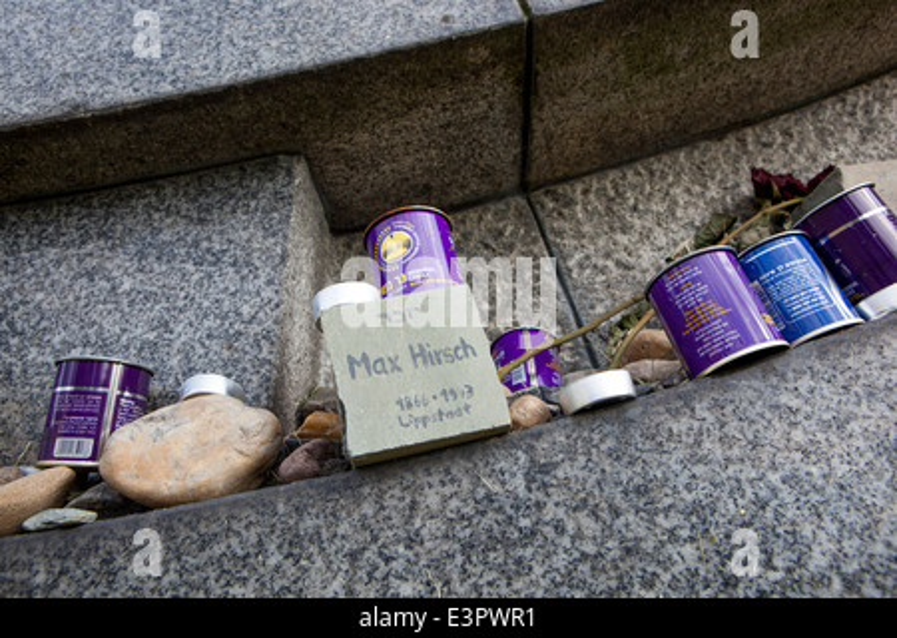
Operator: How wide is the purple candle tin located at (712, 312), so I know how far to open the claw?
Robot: About 2.2 inches.
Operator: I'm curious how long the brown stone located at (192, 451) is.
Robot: About 4.1 inches.
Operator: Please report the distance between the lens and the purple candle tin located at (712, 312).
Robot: About 18.7 inches.
